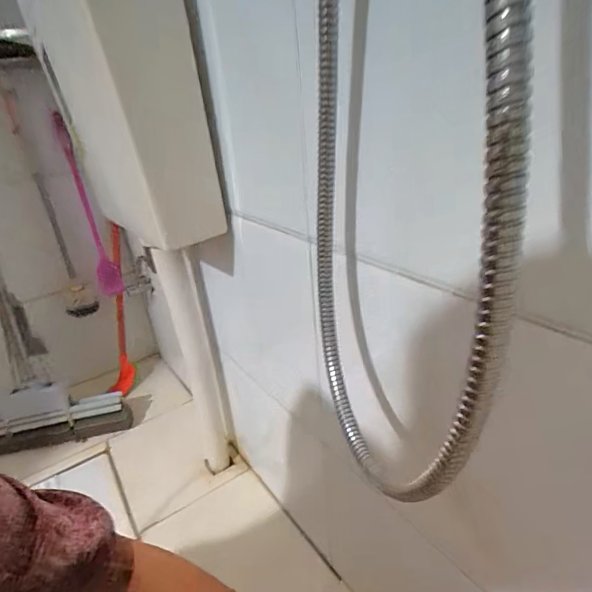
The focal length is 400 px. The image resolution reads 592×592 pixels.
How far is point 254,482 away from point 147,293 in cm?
56.2

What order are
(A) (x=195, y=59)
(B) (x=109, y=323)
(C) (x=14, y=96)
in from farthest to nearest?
(B) (x=109, y=323)
(C) (x=14, y=96)
(A) (x=195, y=59)

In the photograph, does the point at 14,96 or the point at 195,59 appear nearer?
the point at 195,59

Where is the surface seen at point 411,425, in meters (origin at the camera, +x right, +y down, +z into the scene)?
(0.107, 0.119, 0.371)

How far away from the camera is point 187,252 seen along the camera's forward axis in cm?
64.2

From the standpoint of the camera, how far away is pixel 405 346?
1.169 ft

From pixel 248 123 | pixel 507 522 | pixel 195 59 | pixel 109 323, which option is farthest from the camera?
pixel 109 323

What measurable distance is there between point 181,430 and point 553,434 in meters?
0.831

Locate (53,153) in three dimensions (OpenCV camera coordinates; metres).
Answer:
(-0.539, -0.317, 0.896)

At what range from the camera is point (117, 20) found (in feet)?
1.885

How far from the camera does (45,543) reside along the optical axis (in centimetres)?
24.9

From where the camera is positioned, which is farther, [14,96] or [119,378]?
[119,378]

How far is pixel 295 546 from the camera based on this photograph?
2.322ft

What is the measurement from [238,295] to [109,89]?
30.3 centimetres

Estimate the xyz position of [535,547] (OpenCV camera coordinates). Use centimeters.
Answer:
(20.8, 21.9, 35.1)

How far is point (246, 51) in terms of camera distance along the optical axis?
41.4cm

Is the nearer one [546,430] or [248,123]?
[546,430]

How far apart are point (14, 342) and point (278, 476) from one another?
674 millimetres

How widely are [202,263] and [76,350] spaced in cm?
64.3

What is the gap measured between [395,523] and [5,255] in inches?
37.63

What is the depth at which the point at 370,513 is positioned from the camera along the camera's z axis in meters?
0.688

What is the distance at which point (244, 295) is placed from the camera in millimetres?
590

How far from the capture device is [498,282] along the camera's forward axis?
14.6 cm
